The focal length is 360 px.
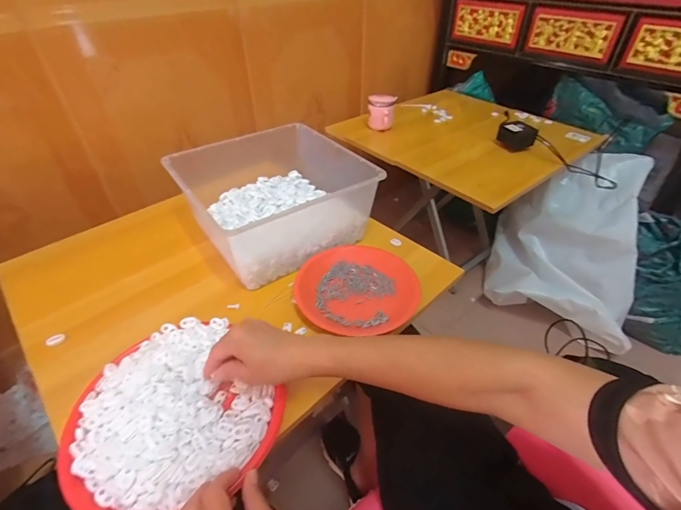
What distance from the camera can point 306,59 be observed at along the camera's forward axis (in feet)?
3.609

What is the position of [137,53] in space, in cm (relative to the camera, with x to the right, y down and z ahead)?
(-45.9, -45.7, 81.2)

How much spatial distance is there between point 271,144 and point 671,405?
0.745 meters

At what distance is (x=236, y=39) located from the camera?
0.895 m

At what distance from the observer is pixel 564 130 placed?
105.0 centimetres

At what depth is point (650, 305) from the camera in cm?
95.3

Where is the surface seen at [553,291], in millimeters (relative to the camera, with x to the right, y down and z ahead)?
(597, 102, 1004)

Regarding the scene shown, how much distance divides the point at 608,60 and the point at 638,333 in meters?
0.764

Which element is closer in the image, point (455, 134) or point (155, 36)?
point (155, 36)

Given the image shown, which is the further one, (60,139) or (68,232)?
(68,232)

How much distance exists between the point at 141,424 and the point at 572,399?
0.432m

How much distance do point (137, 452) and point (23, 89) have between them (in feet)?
2.407

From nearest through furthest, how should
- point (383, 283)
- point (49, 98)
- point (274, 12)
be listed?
point (383, 283), point (49, 98), point (274, 12)

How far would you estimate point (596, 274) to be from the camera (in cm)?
98.4

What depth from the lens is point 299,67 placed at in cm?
110.5

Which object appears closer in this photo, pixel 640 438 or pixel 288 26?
pixel 640 438

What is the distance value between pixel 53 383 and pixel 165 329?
0.495ft

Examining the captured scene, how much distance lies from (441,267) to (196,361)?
0.427 meters

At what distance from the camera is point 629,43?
923 mm

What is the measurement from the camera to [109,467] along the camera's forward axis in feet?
1.205

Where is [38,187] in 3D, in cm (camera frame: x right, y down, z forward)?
(-65.9, -14.8, 78.3)

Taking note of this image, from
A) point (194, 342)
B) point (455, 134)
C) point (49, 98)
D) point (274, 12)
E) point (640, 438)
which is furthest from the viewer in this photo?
point (455, 134)

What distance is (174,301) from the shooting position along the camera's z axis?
58.4 cm
